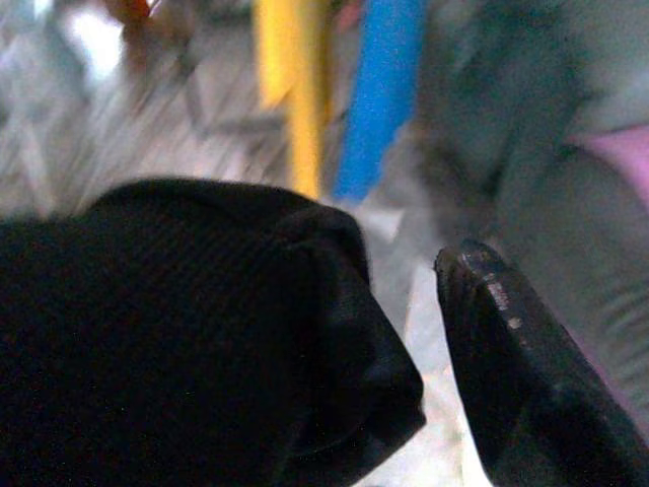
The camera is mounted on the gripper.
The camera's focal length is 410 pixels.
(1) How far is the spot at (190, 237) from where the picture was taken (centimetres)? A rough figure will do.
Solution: The range from the camera to the spot at (190, 237) is 6 centimetres.
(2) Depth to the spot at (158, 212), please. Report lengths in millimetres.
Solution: The camera sees the spot at (158, 212) at a depth of 68 millimetres.
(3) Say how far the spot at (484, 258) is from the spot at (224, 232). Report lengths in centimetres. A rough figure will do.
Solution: The direct distance between the spot at (484, 258) and the spot at (224, 232) works out to 5 centimetres.
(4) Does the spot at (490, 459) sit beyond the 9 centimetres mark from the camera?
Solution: No
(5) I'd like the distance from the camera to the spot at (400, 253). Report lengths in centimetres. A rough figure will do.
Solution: The spot at (400, 253) appears at a camera distance of 101 centimetres.
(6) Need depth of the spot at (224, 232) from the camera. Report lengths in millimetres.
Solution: From the viewpoint of this photo, the spot at (224, 232) is 68 millimetres away.
